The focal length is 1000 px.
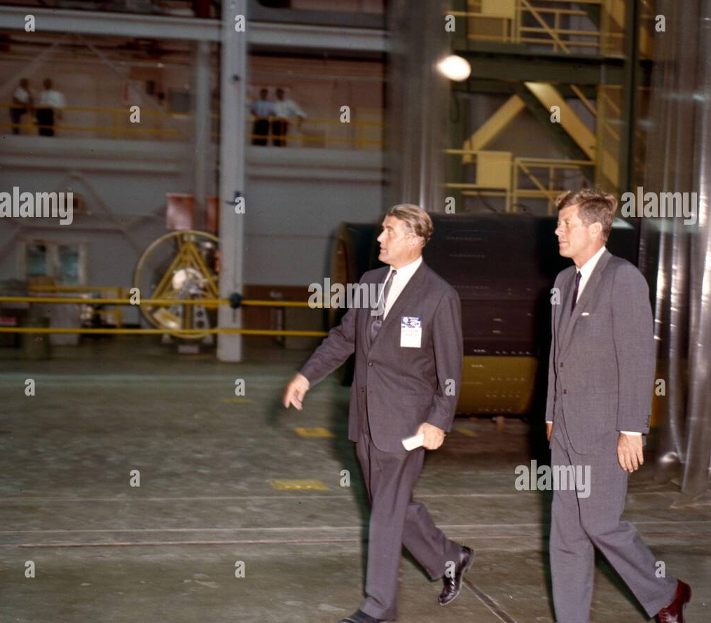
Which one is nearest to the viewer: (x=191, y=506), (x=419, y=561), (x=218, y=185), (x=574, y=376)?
(x=574, y=376)

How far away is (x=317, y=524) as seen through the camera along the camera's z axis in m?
6.52

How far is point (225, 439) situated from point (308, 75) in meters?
15.6

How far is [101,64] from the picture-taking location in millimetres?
24275

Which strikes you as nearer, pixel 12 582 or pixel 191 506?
pixel 12 582

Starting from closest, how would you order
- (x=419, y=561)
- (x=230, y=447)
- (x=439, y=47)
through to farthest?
(x=419, y=561) → (x=230, y=447) → (x=439, y=47)

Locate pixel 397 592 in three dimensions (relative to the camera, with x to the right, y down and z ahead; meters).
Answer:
(0.20, 1.37, 4.85)

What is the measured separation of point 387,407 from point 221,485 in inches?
139

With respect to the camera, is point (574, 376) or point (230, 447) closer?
point (574, 376)

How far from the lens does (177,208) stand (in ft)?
64.1

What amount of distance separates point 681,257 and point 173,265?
40.7ft

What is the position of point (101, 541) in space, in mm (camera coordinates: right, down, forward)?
(-1522, 1381, 5966)

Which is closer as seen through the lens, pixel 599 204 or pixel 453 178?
pixel 599 204

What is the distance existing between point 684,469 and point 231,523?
133 inches

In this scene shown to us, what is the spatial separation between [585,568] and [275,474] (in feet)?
14.2

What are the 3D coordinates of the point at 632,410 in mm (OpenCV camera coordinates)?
(1085, 389, 3930)

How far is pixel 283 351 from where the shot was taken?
19.0 meters

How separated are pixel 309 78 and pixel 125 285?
8.13 m

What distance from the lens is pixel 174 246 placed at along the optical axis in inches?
779

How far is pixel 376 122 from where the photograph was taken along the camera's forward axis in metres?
25.0

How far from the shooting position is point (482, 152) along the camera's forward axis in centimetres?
1448

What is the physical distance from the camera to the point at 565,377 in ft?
13.5

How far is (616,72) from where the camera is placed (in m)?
14.2
